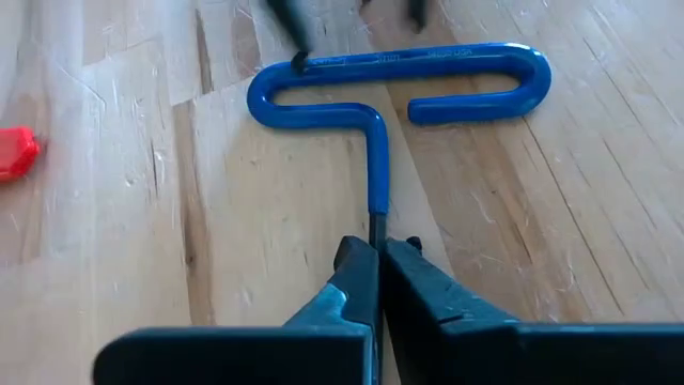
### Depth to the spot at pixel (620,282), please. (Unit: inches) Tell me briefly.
2.8 inches, roughly.

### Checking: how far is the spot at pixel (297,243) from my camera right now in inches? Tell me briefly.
About 3.3 inches from the camera.

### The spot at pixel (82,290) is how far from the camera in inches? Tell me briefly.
3.7 inches, roughly.

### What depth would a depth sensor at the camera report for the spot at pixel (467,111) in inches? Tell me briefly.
I'd say 3.3 inches.

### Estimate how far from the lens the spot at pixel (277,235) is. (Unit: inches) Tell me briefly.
About 3.4 inches.

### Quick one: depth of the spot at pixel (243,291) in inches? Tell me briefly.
Looks like 3.3 inches.

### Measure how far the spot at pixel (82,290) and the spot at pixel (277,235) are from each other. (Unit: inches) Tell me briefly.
Around 2.3 inches, point to point.

